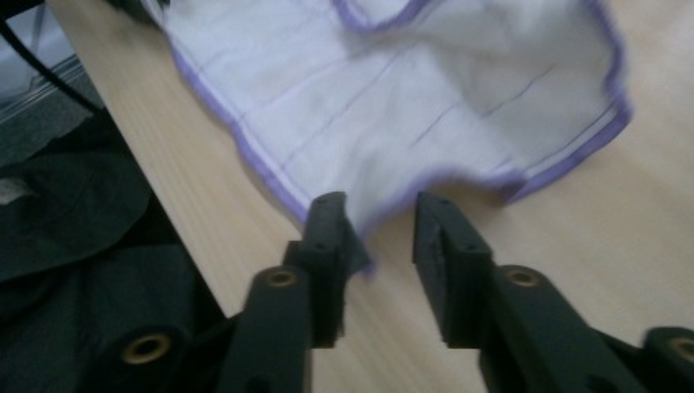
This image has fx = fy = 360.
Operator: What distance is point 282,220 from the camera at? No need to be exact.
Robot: Roughly 172 mm.
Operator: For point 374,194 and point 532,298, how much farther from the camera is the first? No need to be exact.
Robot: Roughly 101 mm.
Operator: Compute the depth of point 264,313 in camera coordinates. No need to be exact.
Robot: Roughly 60 mm.
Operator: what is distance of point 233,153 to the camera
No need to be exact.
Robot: Roughly 191 mm.
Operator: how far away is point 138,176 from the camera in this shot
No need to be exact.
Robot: Roughly 268 mm.
